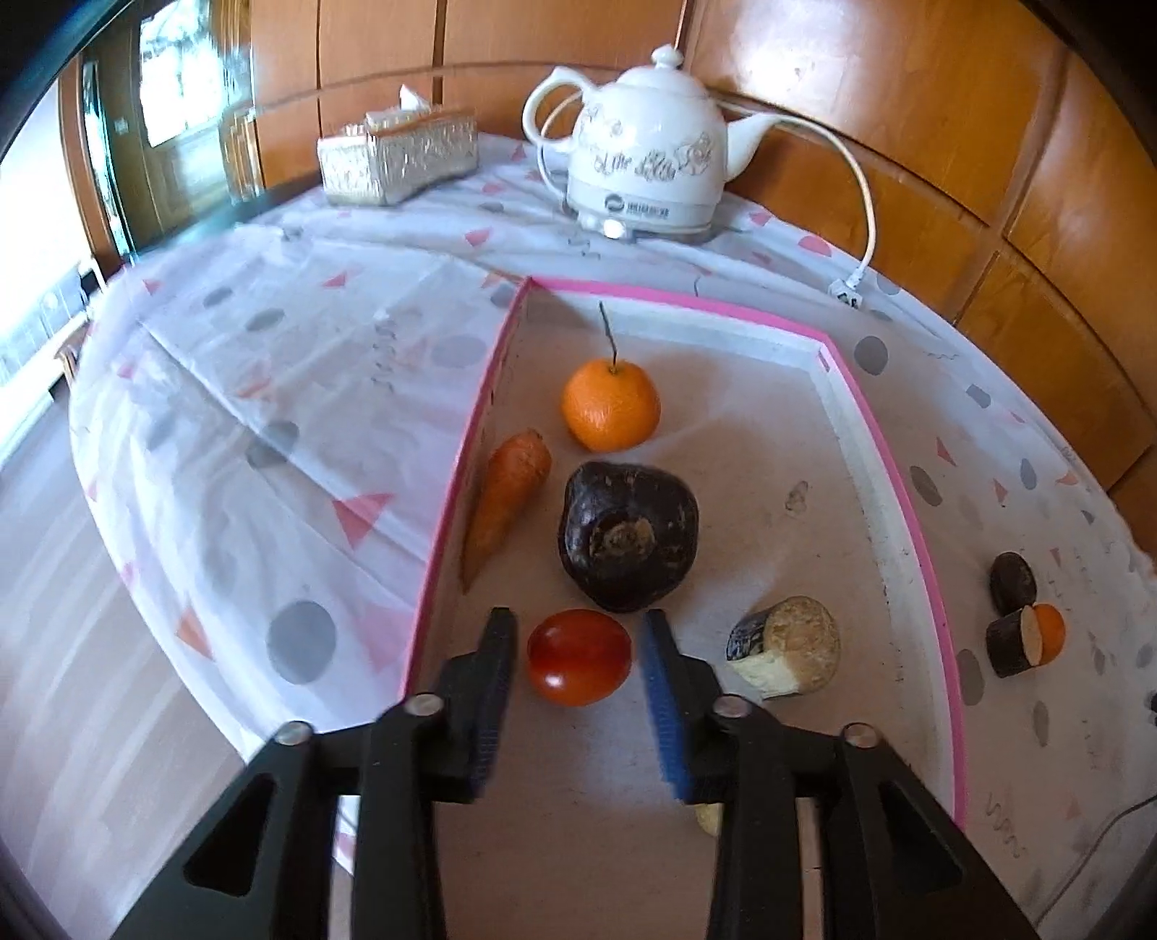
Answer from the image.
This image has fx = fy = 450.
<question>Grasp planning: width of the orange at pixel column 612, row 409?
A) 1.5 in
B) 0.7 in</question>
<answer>A</answer>
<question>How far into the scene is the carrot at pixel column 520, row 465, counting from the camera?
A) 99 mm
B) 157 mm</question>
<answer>B</answer>
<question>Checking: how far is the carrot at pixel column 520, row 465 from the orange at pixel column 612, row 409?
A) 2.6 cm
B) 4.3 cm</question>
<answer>B</answer>
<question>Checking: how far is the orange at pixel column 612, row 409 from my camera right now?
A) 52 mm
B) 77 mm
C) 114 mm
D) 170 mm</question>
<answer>D</answer>
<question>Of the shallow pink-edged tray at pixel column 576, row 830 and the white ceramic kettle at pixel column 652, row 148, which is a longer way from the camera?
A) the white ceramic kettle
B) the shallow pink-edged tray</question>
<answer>A</answer>
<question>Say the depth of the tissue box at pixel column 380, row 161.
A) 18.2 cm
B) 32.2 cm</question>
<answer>B</answer>
